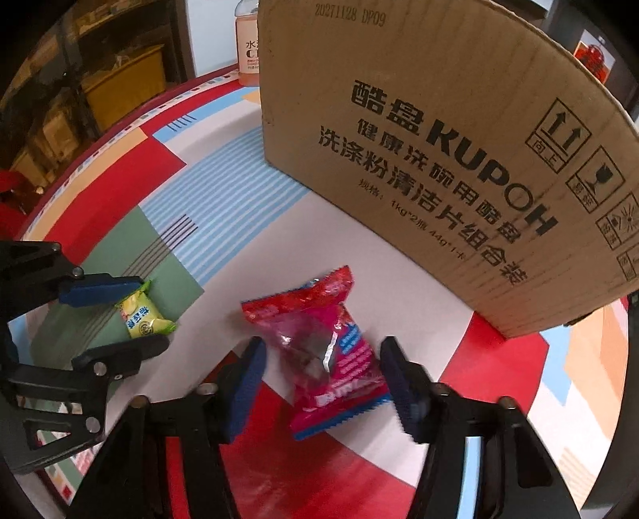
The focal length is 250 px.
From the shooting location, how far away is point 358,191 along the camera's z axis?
136 mm

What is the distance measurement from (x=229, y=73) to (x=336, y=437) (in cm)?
45.5

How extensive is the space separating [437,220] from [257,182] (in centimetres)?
12.9

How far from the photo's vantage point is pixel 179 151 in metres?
0.183

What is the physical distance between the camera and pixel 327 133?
0.116 m

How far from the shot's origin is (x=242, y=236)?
0.152 metres

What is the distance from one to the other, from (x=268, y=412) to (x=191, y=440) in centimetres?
6.7

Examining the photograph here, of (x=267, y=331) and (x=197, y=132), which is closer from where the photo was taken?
(x=267, y=331)

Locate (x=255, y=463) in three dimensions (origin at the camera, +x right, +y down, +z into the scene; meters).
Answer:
(-0.036, 0.100, 0.099)

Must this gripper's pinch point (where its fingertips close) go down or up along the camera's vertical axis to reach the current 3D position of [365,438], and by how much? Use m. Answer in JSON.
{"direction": "down", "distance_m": 0.051}

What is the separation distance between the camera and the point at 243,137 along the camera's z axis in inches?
7.63

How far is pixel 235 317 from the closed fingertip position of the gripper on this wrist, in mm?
52

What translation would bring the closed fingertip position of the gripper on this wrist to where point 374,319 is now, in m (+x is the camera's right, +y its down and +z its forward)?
(0.029, -0.011, 0.009)

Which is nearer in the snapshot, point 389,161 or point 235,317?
point 389,161

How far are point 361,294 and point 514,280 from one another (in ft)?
0.291

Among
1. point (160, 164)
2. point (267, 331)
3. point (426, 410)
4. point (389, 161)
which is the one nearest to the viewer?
point (426, 410)

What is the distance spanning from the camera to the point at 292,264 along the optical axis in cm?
14.7

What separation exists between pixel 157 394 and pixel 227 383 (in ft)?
0.230

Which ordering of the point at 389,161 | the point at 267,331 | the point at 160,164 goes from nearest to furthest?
the point at 389,161, the point at 267,331, the point at 160,164

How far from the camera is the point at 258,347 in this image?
111mm

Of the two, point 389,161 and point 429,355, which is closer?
point 389,161

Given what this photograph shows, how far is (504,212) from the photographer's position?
0.265ft

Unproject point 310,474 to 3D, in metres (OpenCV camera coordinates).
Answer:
(-0.007, 0.106, 0.100)

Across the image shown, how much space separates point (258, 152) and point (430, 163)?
5.87 inches

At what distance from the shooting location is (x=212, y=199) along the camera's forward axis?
16.2 cm

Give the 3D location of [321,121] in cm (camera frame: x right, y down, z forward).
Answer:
(-0.1, -8.0, 11.0)

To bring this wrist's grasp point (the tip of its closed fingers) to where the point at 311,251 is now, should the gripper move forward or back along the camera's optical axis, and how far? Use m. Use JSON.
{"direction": "forward", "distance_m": 0.022}
